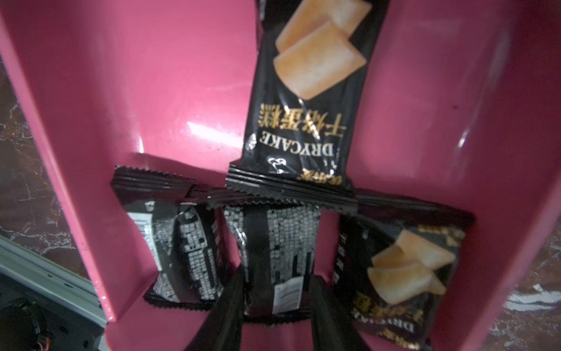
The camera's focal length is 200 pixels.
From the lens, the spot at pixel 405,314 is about 85 mm away.
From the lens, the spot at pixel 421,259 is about 73 mm away.
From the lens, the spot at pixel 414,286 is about 78 mm away.
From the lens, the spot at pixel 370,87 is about 77 mm away.
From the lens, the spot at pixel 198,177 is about 103 mm away.
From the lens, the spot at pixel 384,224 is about 77 mm away.
